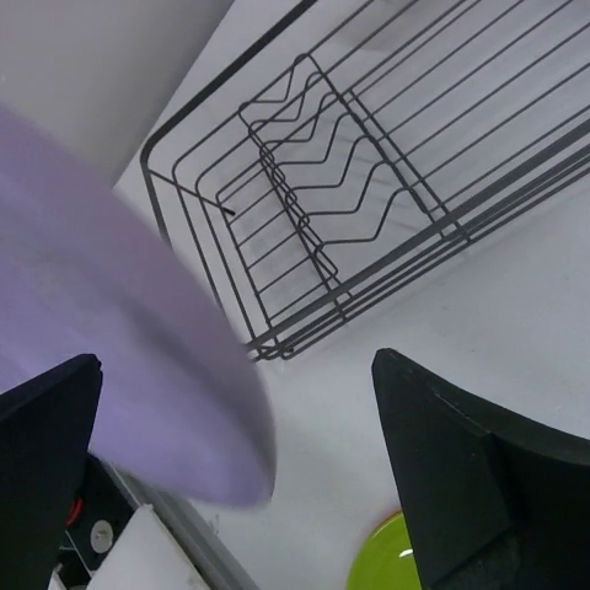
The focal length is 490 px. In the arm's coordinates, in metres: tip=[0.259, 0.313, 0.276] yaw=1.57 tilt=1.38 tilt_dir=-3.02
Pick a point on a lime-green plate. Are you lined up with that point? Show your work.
Lime-green plate: at (386, 568)
Where the gripper would land if it went straight down: (236, 361)
Offset right in the image ≈ -0.039 m (measured in the arm's xy plane; from this camera angle, the point appears right of the landing spot)
Offset up in the image ≈ -0.066 m
Image right, in the arm's axes = (cos(yaw), sin(yaw)) = (cos(1.57), sin(1.57)) = (0.001, 1.000)
Image up, in the arm's axes = (-sin(yaw), cos(yaw)) = (-1.000, 0.001)
Move = offset right × image right + offset up × image up = -0.039 × (0.001, 1.000) + (-0.066) × (-1.000, 0.001) = (0.066, -0.039) m
Goal = tip + move = (0.259, 0.313) + (0.066, -0.039) = (0.325, 0.274) m
Length of the move = √(0.066² + (-0.039)²) = 0.077 m
Lined up (within 0.02 m)? 0.077 ≥ 0.02, so no
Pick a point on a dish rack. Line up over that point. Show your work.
Dish rack: at (349, 184)
Where the gripper would land if it went straight down: (236, 361)
Offset right in the image ≈ -0.030 m (measured in the arm's xy plane; from this camera angle, the point appears right of the landing spot)
Offset up in the image ≈ 0.243 m
Image right, in the arm's axes = (cos(yaw), sin(yaw)) = (cos(1.57), sin(1.57)) = (0.001, 1.000)
Image up, in the arm's axes = (-sin(yaw), cos(yaw)) = (-1.000, 0.001)
Move = offset right × image right + offset up × image up = -0.030 × (0.001, 1.000) + 0.243 × (-1.000, 0.001) = (-0.243, -0.030) m
Goal = tip + move = (0.259, 0.313) + (-0.243, -0.030) = (0.016, 0.283) m
Length of the move = √((-0.243)² + (-0.030)²) = 0.245 m
Lined up already (within 0.02 m)? 0.245 ≥ 0.02, so no
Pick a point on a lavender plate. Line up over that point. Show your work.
Lavender plate: at (42, 320)
Where the gripper would land if it went straight down: (236, 361)
Offset right in the image ≈ -0.083 m
Offset up in the image ≈ 0.030 m
Image right, in the arm's axes = (cos(yaw), sin(yaw)) = (cos(1.57), sin(1.57)) = (0.001, 1.000)
Image up, in the arm's axes = (-sin(yaw), cos(yaw)) = (-1.000, 0.001)
Move = offset right × image right + offset up × image up = -0.083 × (0.001, 1.000) + 0.030 × (-1.000, 0.001) = (-0.030, -0.083) m
Goal = tip + move = (0.259, 0.313) + (-0.030, -0.083) = (0.229, 0.230) m
Length of the move = √((-0.030)² + (-0.083)²) = 0.088 m
Lined up already (within 0.02 m)? 0.088 ≥ 0.02, so no
